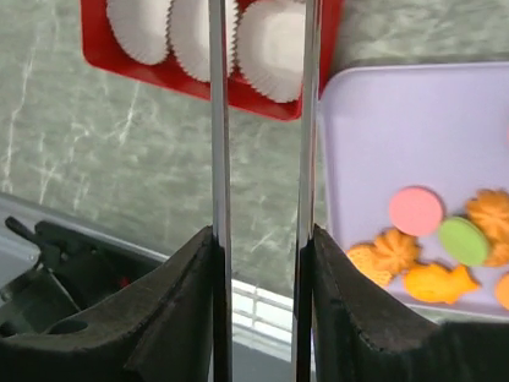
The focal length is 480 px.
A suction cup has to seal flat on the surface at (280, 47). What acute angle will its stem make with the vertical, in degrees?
1
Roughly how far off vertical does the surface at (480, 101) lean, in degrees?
90
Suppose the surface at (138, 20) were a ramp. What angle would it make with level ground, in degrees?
2
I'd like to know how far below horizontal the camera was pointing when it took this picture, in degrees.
54
